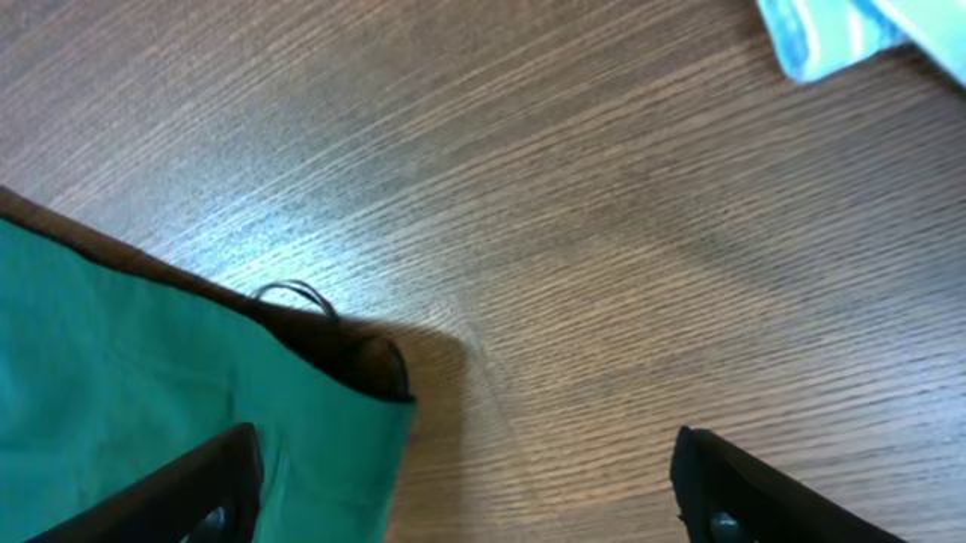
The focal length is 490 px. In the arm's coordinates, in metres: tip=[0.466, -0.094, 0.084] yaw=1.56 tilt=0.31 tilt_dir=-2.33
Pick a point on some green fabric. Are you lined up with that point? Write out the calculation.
Green fabric: at (139, 368)
Going straight down, the gripper lands at: (535, 311)
Gap right in the image ≈ -0.195 m
Gap up in the image ≈ -0.046 m
Image right, in the arm's axes = (cos(yaw), sin(yaw)) = (cos(1.56), sin(1.56)) = (0.011, 1.000)
Image up, in the arm's axes = (-sin(yaw), cos(yaw)) = (-1.000, 0.011)
Move = gap right × image right + gap up × image up = -0.195 × (0.011, 1.000) + (-0.046) × (-1.000, 0.011) = (0.044, -0.196) m
Goal = tip + move = (0.466, -0.094) + (0.044, -0.196) = (0.510, -0.290) m
Length of the move = √(0.044² + (-0.196)²) = 0.201 m
Lined up (within 0.02 m)? 0.201 ≥ 0.02, so no
